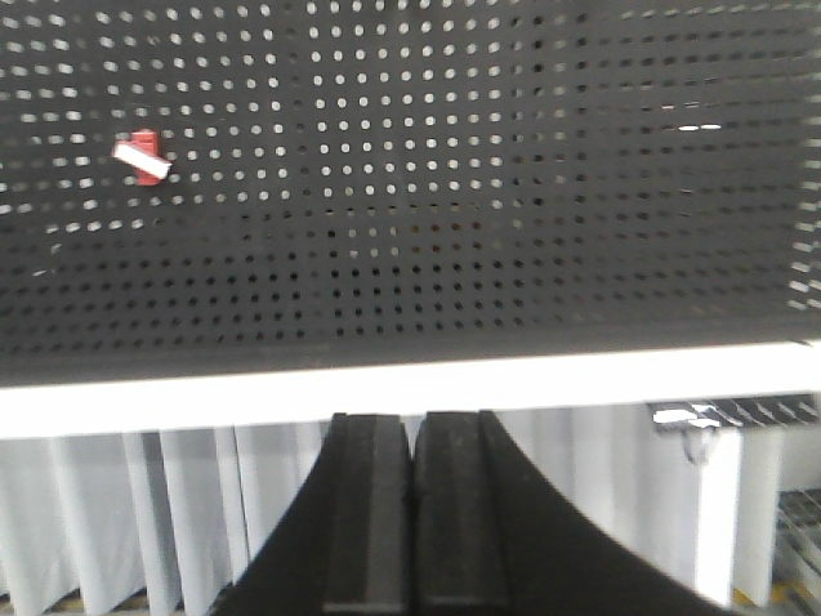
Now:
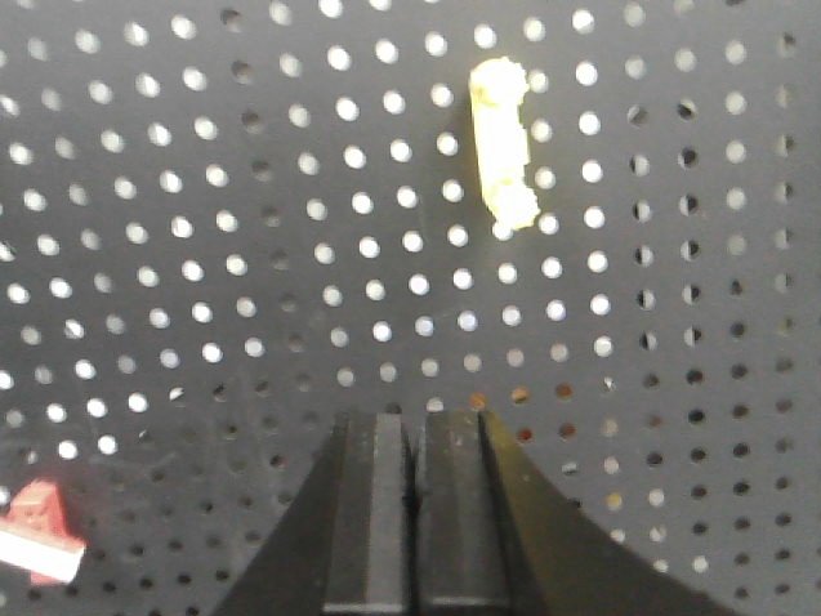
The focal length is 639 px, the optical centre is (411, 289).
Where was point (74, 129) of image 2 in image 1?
out of view
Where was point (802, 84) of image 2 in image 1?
out of view
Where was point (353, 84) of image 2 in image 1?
out of view
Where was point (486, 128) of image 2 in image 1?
out of view
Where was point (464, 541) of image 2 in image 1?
on the gripper
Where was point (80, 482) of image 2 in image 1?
[169, 132]
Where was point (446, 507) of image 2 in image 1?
on the gripper
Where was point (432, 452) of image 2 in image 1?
on the gripper
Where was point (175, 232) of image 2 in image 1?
out of view
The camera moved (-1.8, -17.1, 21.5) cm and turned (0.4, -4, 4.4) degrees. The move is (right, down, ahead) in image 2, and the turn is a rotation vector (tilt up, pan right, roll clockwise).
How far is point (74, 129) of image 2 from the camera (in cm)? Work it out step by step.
Same point in image 1: out of view, so can't triangulate
Depth ≈ 21.6 cm
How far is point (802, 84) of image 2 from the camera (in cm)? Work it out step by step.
Same point in image 1: out of view, so can't triangulate
Depth ≈ 21.0 cm
